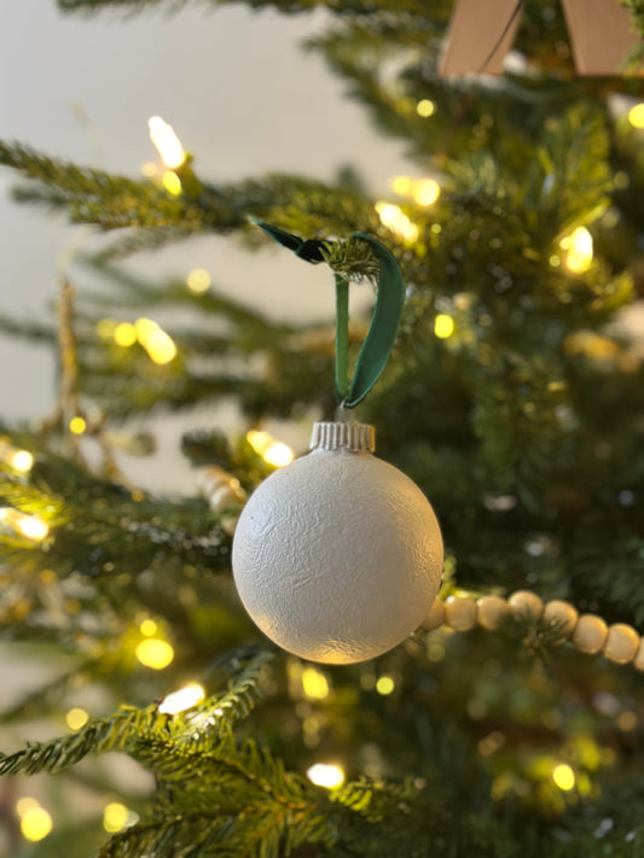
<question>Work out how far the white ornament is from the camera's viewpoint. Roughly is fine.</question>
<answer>12 inches.</answer>
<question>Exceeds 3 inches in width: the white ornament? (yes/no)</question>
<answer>No.</answer>
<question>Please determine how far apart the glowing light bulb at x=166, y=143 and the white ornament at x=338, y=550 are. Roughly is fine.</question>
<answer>7 inches.</answer>
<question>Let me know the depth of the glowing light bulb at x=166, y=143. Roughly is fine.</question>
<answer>15 inches.</answer>
